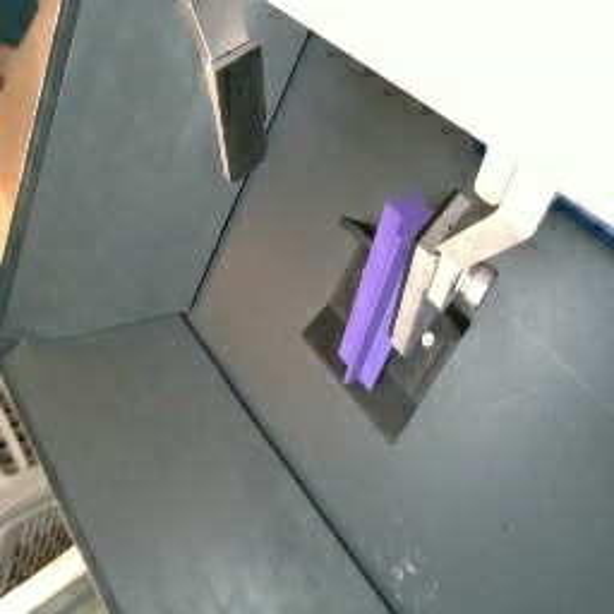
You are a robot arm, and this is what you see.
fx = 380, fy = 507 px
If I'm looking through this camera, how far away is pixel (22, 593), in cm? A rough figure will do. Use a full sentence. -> Measured from the camera, pixel (22, 593) is 42 cm away.
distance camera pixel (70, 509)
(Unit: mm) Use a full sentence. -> Along the camera's viewing axis, pixel (70, 509) is 418 mm out.
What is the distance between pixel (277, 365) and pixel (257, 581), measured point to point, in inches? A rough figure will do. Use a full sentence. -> The distance of pixel (277, 365) from pixel (257, 581) is about 7 in.
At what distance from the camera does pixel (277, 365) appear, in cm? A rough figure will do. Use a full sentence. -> Pixel (277, 365) has a depth from the camera of 45 cm.
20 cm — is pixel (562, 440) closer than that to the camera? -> nope
